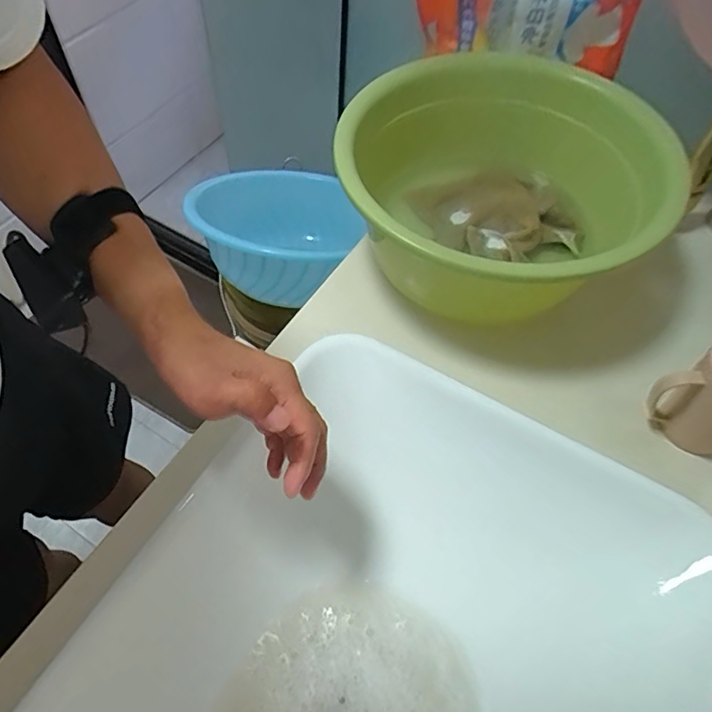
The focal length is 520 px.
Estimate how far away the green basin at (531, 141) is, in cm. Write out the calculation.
Edge pixels: (334, 169), (691, 171)
True size ~ 39.1 cm
Size in the image = sqrt((691 - 334)**2 + (171 - 169)**2) = 357 px
Depth = focal length * true size / size in the image = 520 * 39.1 / 357 = 57.0 cm
